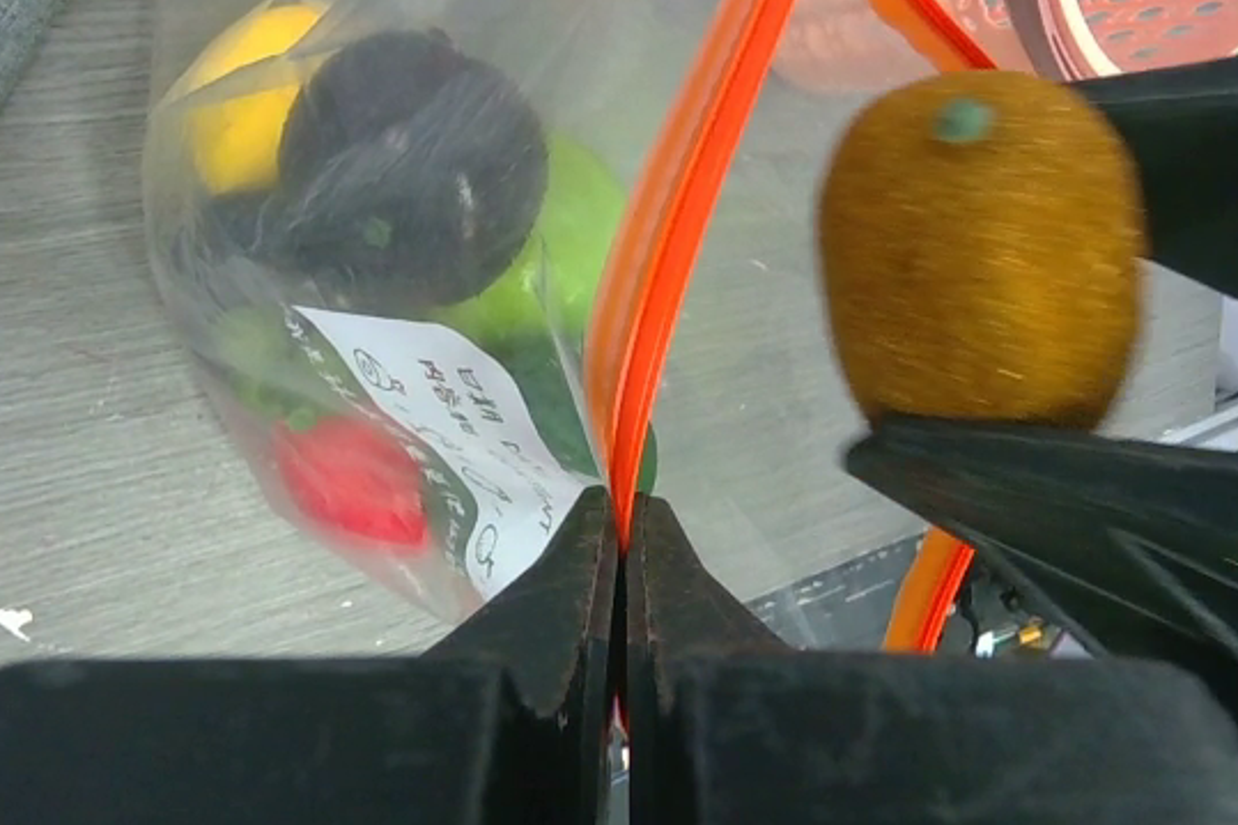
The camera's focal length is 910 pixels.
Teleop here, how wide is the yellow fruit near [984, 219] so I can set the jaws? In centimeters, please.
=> 4.3 centimeters.
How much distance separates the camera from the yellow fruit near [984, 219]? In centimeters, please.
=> 11.6 centimeters.
